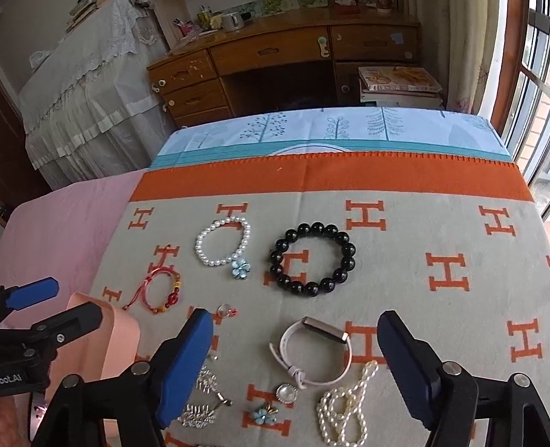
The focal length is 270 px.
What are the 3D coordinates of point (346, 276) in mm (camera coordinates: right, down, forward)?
(70, 52, 251)

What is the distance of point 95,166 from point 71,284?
47.44 inches

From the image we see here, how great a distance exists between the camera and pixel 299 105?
1222 millimetres

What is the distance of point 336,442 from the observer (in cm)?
16.5

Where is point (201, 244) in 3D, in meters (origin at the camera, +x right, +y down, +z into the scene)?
(-0.096, 0.026, 0.336)

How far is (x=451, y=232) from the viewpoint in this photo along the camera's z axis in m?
0.253

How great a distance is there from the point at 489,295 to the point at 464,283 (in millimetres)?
32

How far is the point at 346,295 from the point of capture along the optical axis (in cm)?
24.7

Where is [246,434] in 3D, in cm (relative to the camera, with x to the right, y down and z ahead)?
(-3.1, 19.3, 18.8)

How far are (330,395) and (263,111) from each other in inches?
54.09

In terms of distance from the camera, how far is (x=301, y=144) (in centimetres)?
40.7

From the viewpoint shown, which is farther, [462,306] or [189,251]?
[189,251]

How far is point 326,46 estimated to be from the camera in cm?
85.0

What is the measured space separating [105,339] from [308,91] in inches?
48.13

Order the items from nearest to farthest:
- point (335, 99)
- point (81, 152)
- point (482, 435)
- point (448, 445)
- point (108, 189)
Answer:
point (448, 445)
point (482, 435)
point (108, 189)
point (335, 99)
point (81, 152)

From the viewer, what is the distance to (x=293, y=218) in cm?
32.2

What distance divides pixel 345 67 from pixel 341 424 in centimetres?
110.3

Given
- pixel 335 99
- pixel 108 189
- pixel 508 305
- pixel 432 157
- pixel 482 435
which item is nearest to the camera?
pixel 482 435

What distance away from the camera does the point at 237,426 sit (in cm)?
19.4

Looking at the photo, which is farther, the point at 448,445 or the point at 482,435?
the point at 482,435

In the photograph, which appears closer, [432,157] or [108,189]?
[432,157]

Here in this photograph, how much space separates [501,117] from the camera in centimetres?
59.1

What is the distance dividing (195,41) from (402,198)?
129.5 centimetres
